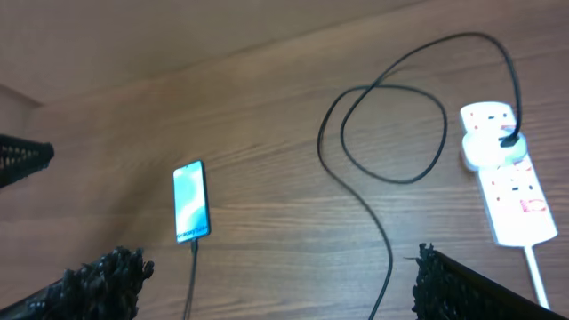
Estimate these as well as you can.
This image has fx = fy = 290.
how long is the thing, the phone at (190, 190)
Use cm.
I'd put the phone at (190, 190) at 15.8 centimeters.
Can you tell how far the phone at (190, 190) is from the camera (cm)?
Around 59.0 centimeters.
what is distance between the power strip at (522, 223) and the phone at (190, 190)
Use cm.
Best guess: 54.2 centimeters.
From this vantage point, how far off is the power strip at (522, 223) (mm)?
Roughly 363 millimeters.
